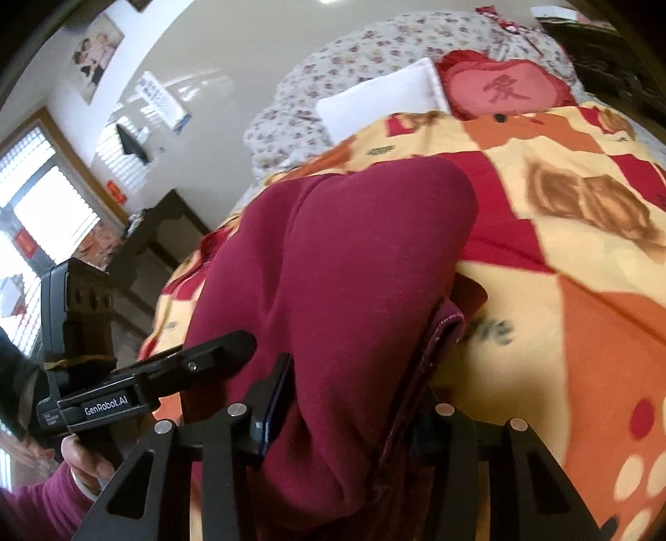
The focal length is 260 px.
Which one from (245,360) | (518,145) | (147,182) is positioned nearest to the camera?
(245,360)

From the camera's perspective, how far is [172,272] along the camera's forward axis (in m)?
2.258

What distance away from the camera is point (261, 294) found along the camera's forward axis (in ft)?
0.463

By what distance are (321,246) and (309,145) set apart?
834 mm

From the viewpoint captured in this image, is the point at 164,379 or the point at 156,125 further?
the point at 156,125

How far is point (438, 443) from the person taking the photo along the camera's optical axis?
2.57 inches

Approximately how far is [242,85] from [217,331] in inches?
52.71

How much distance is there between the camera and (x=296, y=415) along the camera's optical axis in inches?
3.39

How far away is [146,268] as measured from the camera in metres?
2.010

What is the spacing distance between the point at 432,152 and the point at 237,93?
1160 mm

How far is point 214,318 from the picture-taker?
155 millimetres

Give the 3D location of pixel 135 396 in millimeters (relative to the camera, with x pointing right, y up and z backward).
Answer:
(-90, -46, -84)

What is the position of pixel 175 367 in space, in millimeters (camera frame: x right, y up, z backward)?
(-82, -37, -110)

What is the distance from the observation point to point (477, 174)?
0.279 meters

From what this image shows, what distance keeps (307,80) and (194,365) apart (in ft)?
3.127

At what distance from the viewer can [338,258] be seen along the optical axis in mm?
108

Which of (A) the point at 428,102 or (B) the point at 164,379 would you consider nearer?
(B) the point at 164,379

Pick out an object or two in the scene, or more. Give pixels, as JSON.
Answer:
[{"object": "purple sleeve", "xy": [35, 508]}]
